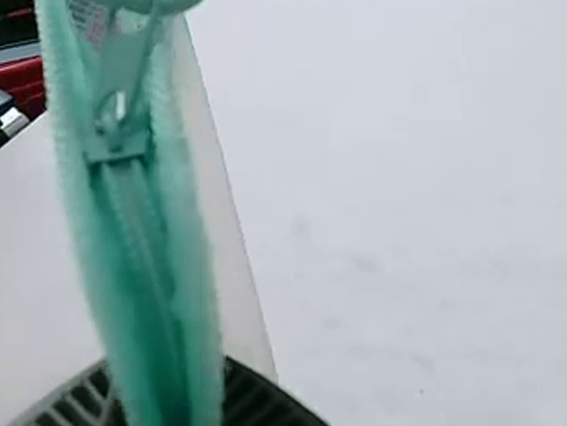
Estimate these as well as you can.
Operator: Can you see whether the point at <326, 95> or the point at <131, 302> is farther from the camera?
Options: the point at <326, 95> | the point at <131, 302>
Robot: the point at <326, 95>
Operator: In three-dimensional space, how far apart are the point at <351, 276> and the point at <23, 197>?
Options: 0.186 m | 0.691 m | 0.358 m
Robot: 0.186 m
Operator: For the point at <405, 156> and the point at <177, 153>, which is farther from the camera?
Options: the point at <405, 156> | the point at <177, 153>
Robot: the point at <405, 156>
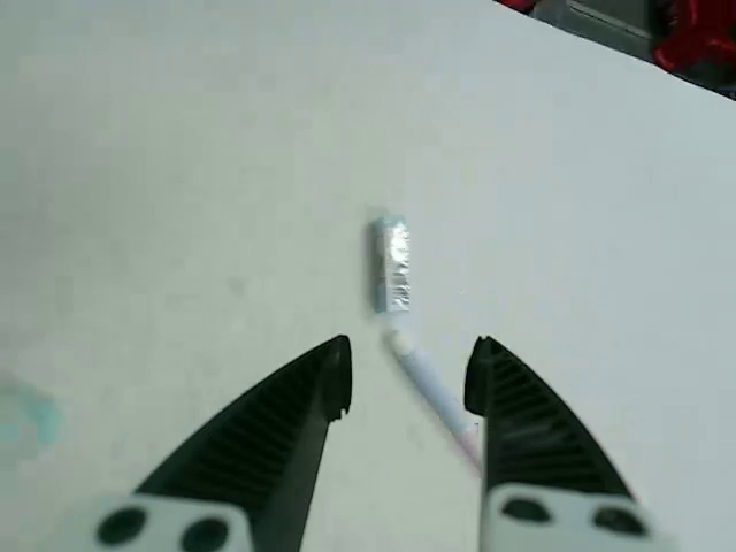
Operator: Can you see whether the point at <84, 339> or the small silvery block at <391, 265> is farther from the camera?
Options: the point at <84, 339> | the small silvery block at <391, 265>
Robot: the small silvery block at <391, 265>
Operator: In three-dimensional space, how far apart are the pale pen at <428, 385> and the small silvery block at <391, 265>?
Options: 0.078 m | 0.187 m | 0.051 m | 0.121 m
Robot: 0.078 m
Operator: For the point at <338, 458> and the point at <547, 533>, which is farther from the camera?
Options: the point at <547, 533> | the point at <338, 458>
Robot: the point at <338, 458>
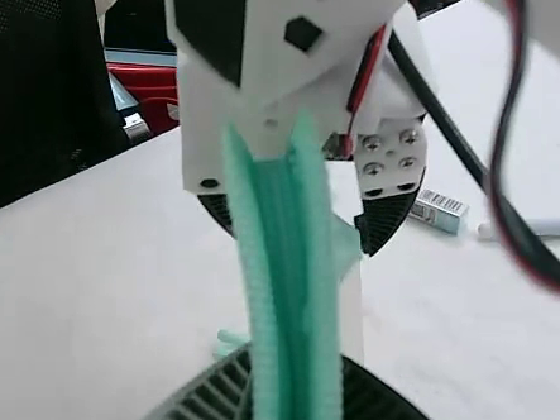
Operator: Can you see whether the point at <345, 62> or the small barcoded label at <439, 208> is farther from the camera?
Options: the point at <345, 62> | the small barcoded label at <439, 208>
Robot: the small barcoded label at <439, 208>
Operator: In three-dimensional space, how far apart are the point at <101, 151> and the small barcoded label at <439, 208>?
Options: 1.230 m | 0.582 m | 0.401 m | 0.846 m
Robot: 0.401 m
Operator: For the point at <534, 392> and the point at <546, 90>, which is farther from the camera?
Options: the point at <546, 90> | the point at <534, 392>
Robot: the point at <546, 90>
